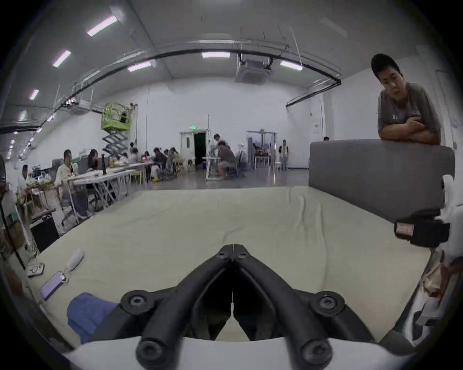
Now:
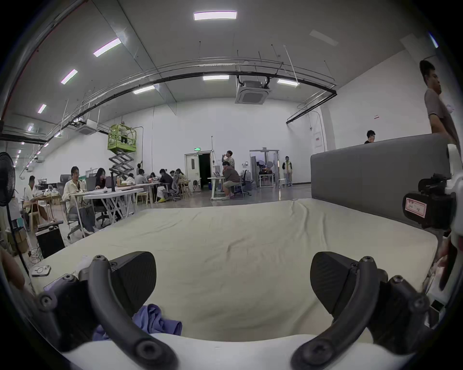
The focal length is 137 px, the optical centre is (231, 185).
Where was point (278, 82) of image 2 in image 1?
[281, 63]
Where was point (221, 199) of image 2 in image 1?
[215, 180]
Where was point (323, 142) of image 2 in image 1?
[322, 130]
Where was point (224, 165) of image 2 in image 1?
[220, 145]
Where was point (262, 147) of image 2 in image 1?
[259, 129]
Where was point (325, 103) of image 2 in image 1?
[328, 91]
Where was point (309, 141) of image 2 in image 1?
[308, 126]
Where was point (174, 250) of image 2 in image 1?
[169, 239]
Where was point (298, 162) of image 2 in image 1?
[295, 146]
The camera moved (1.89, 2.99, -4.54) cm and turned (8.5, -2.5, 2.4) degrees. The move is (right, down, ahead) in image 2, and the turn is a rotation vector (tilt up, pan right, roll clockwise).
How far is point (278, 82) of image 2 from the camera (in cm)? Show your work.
In image 1: (281, 63)
Lens distortion: too large to triangulate
Estimated depth ≈ 510.8 cm
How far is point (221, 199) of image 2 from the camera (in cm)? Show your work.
In image 1: (215, 180)
Lens distortion: small
Without the rotation = (215, 180) rotated by (-8.5, 2.5, -2.4) degrees = (221, 201)
Parallax in y = 201 − 199 = 2 px, too small to triangulate
Estimated depth ≈ 454.7 cm
